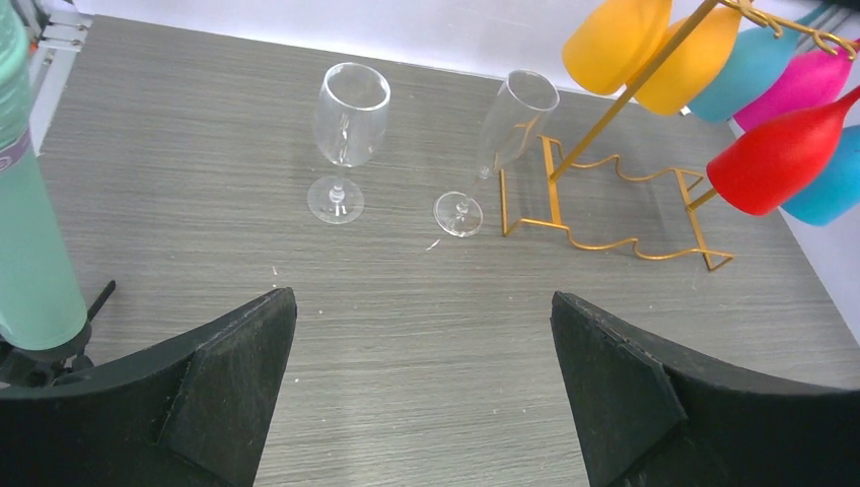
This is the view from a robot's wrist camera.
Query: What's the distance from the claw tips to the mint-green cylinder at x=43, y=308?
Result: 6.4 in
